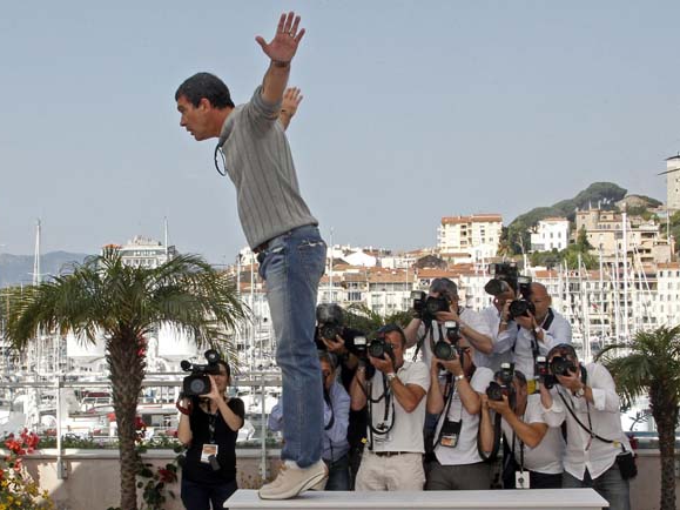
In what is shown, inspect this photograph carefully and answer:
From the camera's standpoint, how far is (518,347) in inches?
302

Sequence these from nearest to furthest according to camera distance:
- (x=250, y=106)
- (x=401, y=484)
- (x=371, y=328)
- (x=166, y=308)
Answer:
1. (x=250, y=106)
2. (x=401, y=484)
3. (x=166, y=308)
4. (x=371, y=328)

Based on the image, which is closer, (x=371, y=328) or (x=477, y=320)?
(x=477, y=320)

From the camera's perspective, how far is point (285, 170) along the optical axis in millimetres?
5161

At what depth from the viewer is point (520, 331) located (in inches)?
300

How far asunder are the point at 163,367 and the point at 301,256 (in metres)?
31.3

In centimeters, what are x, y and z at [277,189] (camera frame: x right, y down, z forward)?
(-26, -28, 515)

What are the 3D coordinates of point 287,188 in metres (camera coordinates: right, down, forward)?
(-0.22, -0.28, 5.16)

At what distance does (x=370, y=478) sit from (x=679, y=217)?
3052 mm

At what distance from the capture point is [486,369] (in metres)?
7.32

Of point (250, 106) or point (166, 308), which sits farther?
point (166, 308)

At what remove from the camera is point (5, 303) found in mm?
9772

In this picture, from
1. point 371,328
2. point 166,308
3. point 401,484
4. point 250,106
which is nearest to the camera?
point 250,106

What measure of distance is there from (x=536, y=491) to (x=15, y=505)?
4769mm

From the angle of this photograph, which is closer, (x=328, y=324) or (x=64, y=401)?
(x=328, y=324)

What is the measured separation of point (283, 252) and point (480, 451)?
2.63 m

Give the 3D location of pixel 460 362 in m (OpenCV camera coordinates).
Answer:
(0.72, 0.64, 7.23)

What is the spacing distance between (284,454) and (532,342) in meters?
2.55

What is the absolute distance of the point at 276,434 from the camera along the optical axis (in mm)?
9337

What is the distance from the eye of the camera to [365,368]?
294 inches

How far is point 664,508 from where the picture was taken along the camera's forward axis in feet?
28.7

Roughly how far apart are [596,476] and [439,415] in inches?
39.6

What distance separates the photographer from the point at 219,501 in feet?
25.1
